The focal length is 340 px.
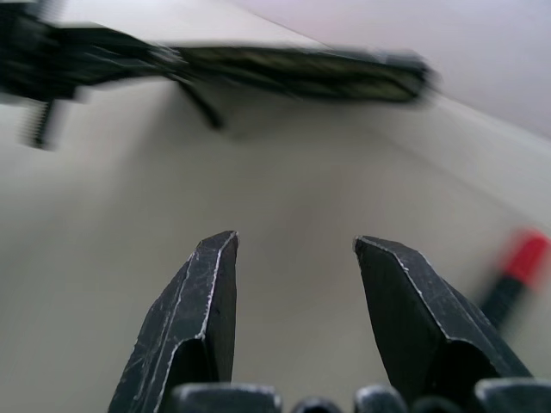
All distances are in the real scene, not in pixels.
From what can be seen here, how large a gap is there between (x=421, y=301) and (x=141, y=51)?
0.22 meters

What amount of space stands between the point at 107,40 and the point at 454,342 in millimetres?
230

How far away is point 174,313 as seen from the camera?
0.202 ft

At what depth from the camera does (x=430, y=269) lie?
71mm

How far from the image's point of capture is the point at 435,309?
0.204ft

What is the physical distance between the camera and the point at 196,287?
0.07m

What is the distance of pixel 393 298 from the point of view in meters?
0.07

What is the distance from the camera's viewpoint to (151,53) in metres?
0.21

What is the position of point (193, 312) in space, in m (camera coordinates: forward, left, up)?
(0.061, 0.014, -0.019)

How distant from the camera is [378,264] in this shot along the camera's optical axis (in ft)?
0.27

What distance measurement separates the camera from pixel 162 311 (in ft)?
0.21

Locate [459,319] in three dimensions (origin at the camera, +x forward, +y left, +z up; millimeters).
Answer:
(61, -34, -21)

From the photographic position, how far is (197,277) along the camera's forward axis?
0.225 feet

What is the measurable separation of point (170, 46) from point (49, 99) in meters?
0.08

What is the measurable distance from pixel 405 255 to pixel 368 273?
0.050ft

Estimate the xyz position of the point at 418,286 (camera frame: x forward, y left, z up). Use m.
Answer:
(0.067, -0.029, -0.016)

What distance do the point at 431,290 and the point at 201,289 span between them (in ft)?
0.15
